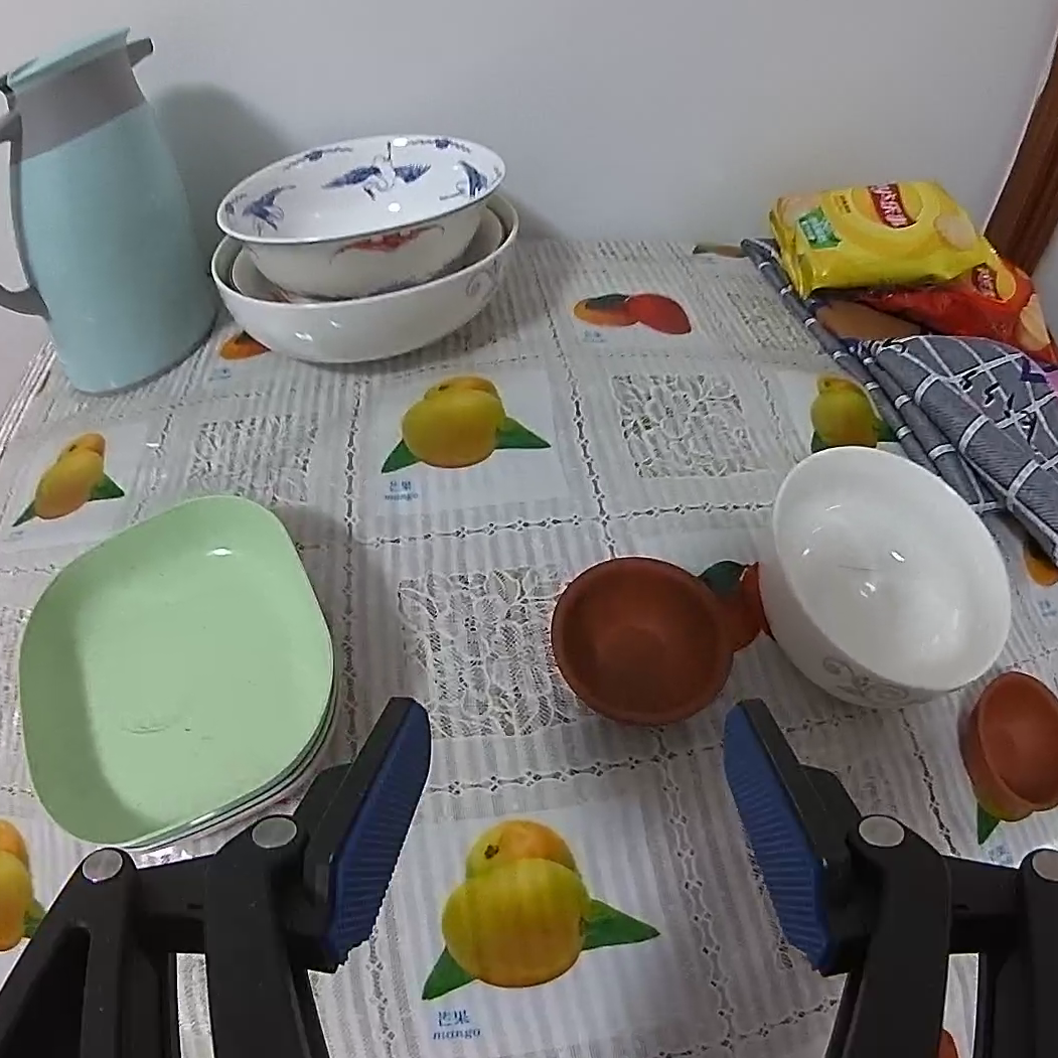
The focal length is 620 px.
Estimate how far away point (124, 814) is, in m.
0.175
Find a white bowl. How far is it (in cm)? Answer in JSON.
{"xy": [884, 588], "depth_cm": 28.4}
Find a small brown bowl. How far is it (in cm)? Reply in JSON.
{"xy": [638, 640], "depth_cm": 25.3}
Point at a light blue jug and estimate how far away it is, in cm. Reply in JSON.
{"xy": [93, 217], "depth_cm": 23.3}
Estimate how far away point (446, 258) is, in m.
0.318
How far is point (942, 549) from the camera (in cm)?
25.9
